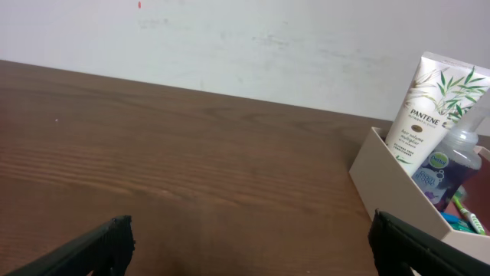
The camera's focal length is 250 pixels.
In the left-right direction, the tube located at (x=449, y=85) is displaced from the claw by 0.233 meters to the right.
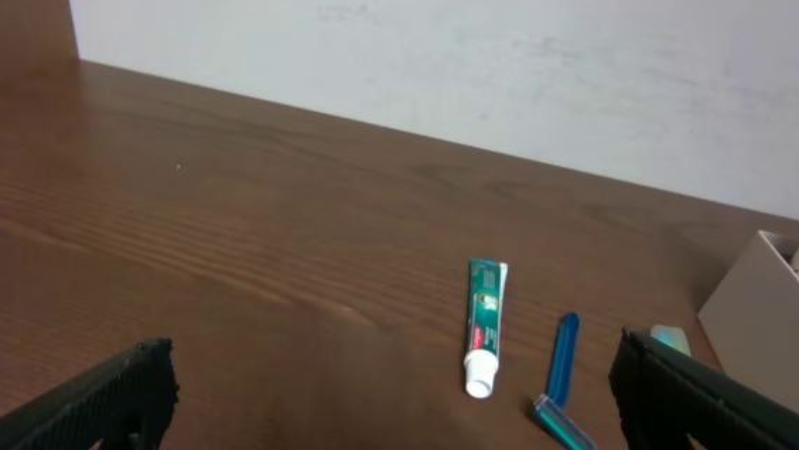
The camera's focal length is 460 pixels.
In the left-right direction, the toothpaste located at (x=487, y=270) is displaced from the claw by 0.082 meters to the right.
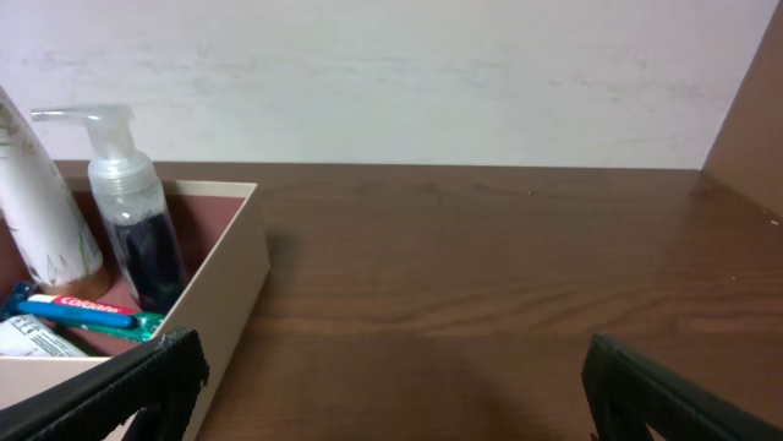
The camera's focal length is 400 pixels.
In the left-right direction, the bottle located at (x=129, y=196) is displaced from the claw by 0.187 meters to the left.
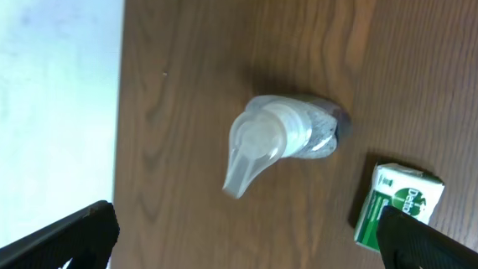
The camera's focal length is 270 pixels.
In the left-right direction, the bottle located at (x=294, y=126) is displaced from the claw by 0.033 meters to the right.
